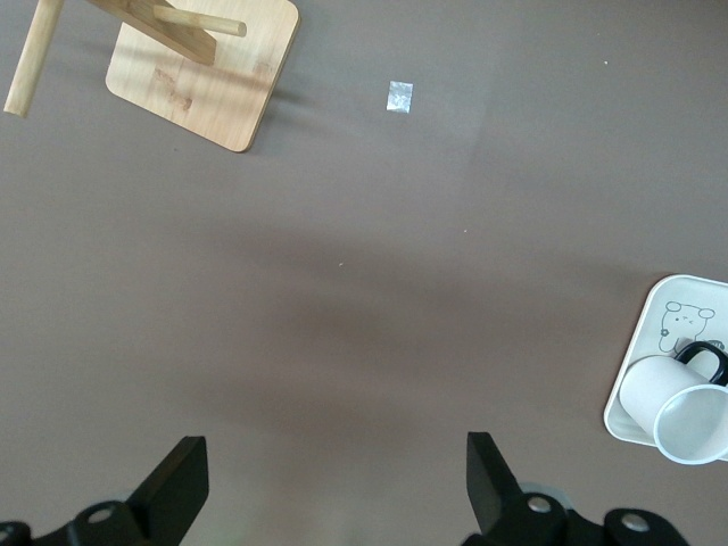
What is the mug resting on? The mug is lying on a white tray with a cartoon animal drawn on it.
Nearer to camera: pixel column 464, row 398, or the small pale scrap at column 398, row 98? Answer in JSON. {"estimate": "small pale scrap at column 398, row 98"}
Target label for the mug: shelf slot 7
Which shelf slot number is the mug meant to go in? Slot 7
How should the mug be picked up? Grip it gently by its handle or rim.
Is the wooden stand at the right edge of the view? No, the wooden stand is at the top left.
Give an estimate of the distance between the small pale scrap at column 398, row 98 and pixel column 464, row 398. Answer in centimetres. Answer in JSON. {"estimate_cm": 36.0}
